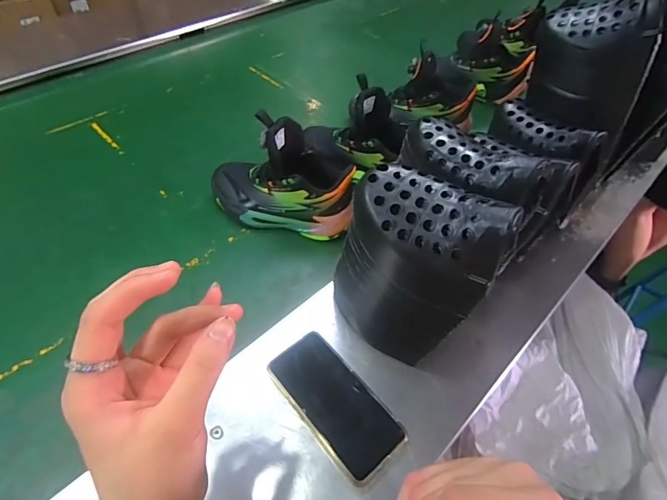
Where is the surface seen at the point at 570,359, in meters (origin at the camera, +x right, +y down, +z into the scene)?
(0.591, 0.272, 1.004)

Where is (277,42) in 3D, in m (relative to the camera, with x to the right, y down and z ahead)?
(-0.152, -0.560, 1.089)

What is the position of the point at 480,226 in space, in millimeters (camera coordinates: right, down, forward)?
(117, -19, 320)

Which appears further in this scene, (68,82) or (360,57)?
(360,57)

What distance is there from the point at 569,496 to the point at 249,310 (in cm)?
73.7

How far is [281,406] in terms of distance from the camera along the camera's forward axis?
44.2cm

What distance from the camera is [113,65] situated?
38.12 inches

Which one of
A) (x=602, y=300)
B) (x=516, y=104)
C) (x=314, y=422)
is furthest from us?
(x=602, y=300)

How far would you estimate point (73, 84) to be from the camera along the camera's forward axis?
896 mm

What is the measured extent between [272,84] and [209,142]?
0.255 metres

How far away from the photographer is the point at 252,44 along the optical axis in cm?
107.2

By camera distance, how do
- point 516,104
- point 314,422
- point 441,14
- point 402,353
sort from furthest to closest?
1. point 441,14
2. point 516,104
3. point 402,353
4. point 314,422

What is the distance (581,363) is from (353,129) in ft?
2.609

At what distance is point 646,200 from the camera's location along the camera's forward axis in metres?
1.219

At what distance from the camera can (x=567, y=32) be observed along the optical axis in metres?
0.545

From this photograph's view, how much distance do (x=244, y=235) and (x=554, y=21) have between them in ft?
1.772

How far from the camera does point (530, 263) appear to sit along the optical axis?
2.023ft

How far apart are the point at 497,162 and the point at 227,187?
1.361 ft

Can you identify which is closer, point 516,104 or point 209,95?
point 516,104

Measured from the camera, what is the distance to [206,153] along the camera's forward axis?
2.539 feet

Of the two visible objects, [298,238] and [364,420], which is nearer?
[364,420]

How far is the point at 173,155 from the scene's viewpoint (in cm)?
75.9

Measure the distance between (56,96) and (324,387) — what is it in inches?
33.99
